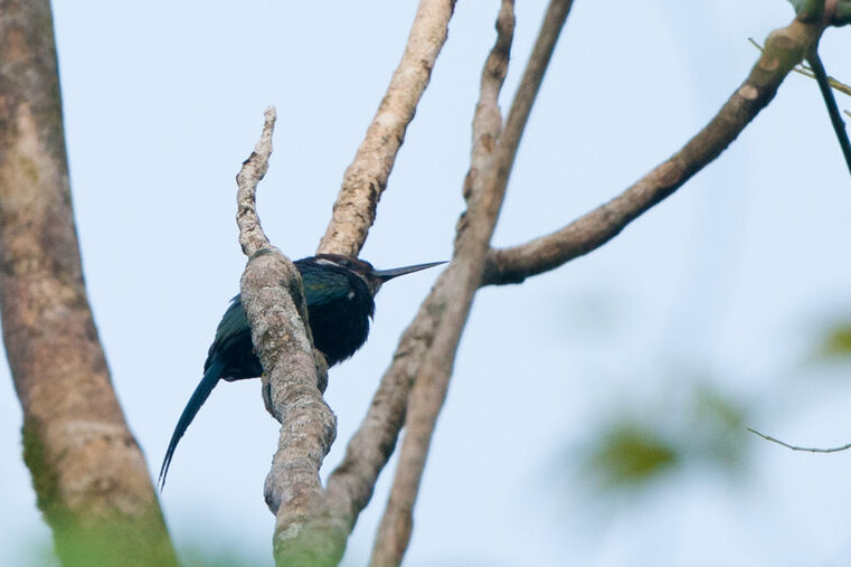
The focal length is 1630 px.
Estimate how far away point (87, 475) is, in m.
0.545
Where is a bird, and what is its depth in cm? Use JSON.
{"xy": [325, 322], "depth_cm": 121.1}
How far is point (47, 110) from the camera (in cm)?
58.7
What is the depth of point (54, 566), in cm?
48.5
